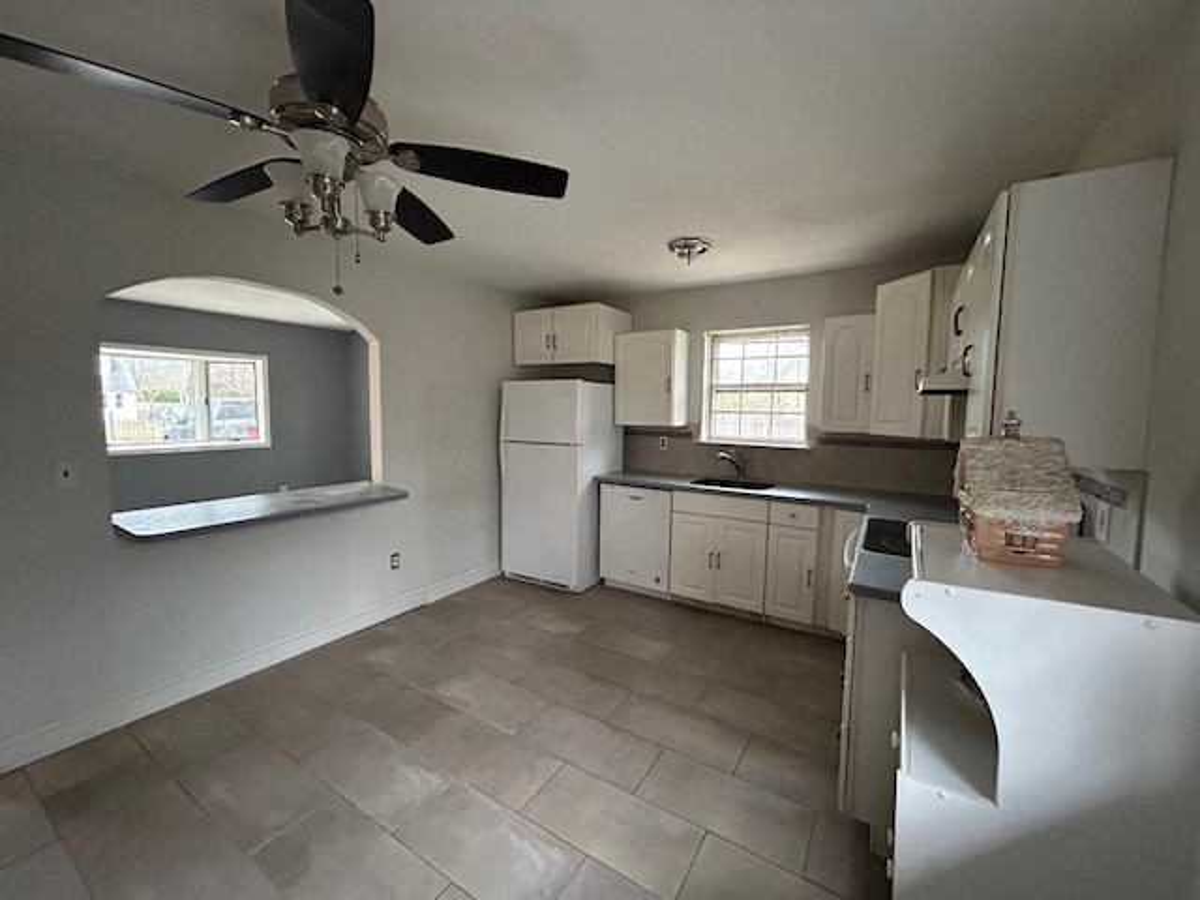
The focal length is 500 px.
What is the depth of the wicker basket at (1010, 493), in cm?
107.1
